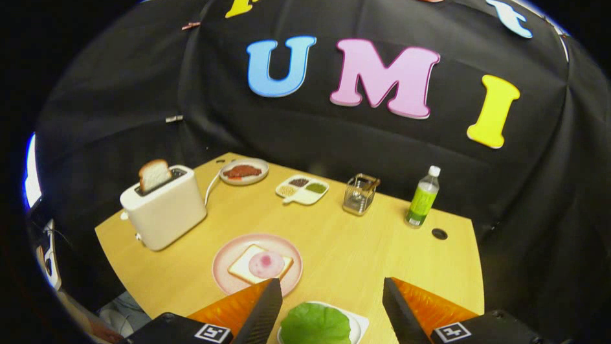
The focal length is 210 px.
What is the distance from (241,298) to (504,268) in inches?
35.50

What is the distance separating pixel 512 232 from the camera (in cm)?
48.0

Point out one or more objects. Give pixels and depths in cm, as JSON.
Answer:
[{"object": "small white square tray", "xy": [359, 328], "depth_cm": 25.7}, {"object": "square bread slice", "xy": [244, 265], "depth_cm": 39.8}, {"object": "wooden desk", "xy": [356, 260], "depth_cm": 44.0}]

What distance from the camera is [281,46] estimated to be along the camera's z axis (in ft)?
2.338

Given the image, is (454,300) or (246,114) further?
(246,114)

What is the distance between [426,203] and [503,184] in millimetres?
413

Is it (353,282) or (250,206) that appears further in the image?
(250,206)

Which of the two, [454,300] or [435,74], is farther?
[435,74]

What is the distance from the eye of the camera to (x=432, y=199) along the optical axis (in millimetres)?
494

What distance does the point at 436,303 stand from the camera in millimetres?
80

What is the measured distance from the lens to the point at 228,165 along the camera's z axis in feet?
2.947

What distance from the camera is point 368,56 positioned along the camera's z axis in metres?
0.598

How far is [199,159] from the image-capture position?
1.202 m

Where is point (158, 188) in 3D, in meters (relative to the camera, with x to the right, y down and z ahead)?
(-0.373, 0.031, 0.442)

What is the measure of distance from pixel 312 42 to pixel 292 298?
89.9 centimetres

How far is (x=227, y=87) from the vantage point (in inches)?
36.52

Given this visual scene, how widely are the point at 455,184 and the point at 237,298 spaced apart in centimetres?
80.2

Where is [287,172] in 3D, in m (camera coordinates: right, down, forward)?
(-0.079, -0.001, 0.898)
